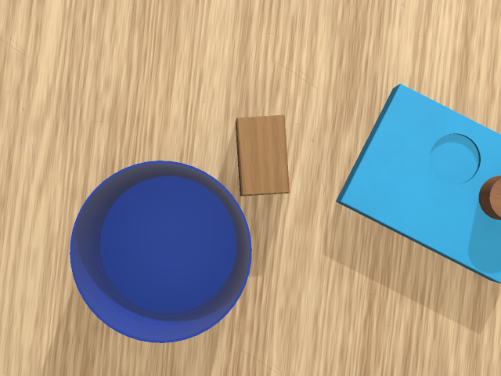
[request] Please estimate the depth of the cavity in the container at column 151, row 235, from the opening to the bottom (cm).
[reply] 7.4
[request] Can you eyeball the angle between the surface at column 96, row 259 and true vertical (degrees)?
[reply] 9
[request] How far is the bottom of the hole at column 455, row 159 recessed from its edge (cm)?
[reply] 0.4
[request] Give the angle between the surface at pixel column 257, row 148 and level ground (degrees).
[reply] 0
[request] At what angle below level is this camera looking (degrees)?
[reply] 87
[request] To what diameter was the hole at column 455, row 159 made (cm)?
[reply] 3.6
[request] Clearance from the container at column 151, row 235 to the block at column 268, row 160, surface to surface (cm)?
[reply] 0.7
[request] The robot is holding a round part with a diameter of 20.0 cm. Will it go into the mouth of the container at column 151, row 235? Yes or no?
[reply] No.
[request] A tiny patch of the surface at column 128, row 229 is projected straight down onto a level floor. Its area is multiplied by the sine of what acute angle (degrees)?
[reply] 90
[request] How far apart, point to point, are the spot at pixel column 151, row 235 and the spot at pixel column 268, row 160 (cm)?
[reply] 10.4
